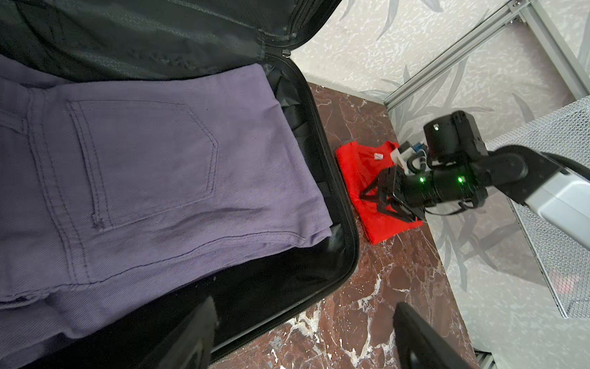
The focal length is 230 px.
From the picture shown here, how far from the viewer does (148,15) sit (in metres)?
0.257

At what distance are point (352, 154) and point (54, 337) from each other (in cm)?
47.1

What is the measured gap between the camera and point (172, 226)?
246 mm

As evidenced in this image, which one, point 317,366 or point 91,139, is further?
point 317,366

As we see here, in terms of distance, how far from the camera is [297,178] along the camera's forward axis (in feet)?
1.094

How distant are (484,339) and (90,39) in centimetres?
97.1

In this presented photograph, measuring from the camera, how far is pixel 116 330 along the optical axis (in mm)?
226

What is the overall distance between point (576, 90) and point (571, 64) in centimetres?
5.3

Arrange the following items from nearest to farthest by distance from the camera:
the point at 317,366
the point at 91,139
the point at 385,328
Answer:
1. the point at 91,139
2. the point at 317,366
3. the point at 385,328

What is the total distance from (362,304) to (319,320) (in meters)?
0.102

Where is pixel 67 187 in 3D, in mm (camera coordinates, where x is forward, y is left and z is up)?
(214, 199, -3)

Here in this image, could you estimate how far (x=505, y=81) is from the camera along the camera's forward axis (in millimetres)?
558

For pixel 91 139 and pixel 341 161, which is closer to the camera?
pixel 91 139

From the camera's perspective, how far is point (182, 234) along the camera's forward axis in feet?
0.791

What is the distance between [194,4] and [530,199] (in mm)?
466

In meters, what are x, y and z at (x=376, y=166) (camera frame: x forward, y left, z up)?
(0.524, -0.187, 0.038)

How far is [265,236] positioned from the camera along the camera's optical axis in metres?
0.294

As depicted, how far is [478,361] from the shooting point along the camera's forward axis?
596 millimetres

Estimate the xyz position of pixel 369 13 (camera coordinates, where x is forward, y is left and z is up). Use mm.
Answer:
(483, -158, 336)

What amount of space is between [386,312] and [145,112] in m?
0.496

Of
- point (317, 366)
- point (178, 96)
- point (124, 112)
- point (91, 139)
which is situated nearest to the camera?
point (91, 139)

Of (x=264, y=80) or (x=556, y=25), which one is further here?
(x=556, y=25)

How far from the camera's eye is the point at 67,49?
0.253m
